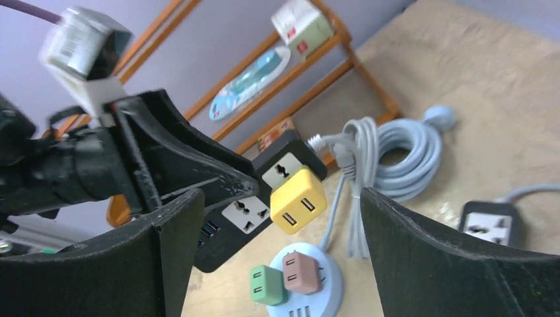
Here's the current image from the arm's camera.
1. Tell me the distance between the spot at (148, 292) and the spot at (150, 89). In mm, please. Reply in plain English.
The vector from the spot at (148, 292) to the spot at (150, 89) has a length of 549 millimeters.
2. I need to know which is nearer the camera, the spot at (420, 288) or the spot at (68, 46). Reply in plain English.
Of the two, the spot at (420, 288) and the spot at (68, 46), the one nearest the camera is the spot at (420, 288).
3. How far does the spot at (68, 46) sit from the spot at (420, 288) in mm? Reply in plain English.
Between the spot at (420, 288) and the spot at (68, 46), the distance is 233 millimeters.
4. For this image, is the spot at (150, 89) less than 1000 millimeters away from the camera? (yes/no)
Yes.
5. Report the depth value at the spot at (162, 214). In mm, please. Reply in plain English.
The image puts the spot at (162, 214) at a depth of 105 millimeters.
